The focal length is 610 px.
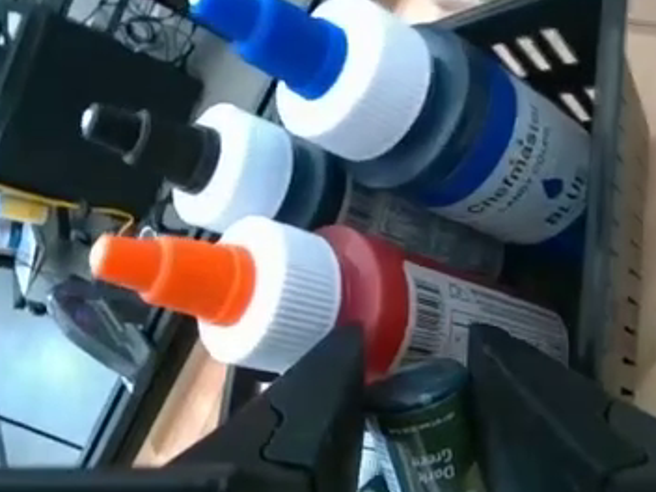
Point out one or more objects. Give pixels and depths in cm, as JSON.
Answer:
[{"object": "dark green-labelled bottle", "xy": [429, 451], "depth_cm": 9.4}, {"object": "black basket", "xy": [612, 172], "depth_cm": 11.0}]

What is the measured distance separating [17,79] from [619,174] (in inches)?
88.02

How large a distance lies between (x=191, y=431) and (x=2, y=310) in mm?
3644

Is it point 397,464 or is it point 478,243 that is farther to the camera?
point 478,243

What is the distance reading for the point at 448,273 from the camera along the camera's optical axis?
0.128m

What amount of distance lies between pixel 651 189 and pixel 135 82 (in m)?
2.259

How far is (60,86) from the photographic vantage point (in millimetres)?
2067

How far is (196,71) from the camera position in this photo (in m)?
2.358

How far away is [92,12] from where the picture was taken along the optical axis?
2256 mm

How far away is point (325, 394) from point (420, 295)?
4.5 centimetres

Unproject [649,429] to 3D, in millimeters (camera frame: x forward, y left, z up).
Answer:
(64, -35, -20)

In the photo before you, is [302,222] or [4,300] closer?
[302,222]

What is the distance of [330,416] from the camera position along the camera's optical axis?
0.236 feet

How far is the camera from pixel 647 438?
6.2 centimetres

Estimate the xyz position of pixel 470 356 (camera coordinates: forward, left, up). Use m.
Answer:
(0.104, -0.025, -0.019)

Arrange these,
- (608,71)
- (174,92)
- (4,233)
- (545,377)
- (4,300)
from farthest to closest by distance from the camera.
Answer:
(4,300), (4,233), (174,92), (608,71), (545,377)

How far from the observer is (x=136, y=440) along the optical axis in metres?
0.313

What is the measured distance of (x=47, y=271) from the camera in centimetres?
286.3
